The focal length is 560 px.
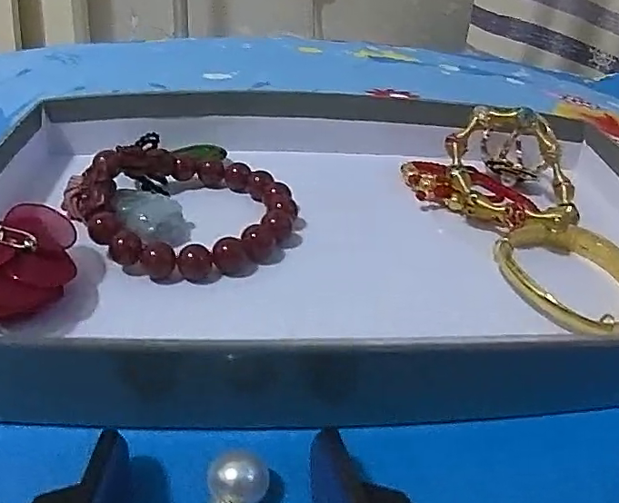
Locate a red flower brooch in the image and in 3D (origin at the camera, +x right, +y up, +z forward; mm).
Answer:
(10, 271), at (-85, -4, 145)

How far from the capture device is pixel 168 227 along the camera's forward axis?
193 millimetres

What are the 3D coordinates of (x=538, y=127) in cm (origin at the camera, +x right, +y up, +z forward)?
(10.6, 5.8, 24.0)

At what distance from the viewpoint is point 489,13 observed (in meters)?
0.714

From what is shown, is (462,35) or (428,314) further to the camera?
(462,35)

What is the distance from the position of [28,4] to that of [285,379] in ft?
3.153

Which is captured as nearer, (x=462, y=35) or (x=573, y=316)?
(x=573, y=316)

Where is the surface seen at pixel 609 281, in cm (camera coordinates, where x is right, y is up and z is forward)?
(12.2, -0.9, 20.4)

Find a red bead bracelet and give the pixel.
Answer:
(196,221)

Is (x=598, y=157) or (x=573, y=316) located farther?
(x=598, y=157)

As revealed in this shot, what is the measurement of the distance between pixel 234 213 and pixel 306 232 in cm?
3.0

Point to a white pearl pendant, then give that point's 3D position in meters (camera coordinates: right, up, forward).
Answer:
(237, 481), at (-0.014, -0.049, 0.111)

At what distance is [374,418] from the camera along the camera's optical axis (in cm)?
13.6

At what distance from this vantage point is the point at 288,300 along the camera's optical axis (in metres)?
0.177

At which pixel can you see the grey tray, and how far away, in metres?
(314, 389), 0.126 metres

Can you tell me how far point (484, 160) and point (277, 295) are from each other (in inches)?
5.78

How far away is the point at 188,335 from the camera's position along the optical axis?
15.9cm

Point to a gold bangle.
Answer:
(574,280)

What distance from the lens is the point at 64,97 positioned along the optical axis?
24.4 centimetres

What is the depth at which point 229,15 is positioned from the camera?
0.920 metres

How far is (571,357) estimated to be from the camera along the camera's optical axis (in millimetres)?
130

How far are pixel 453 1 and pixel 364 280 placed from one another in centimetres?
92.9
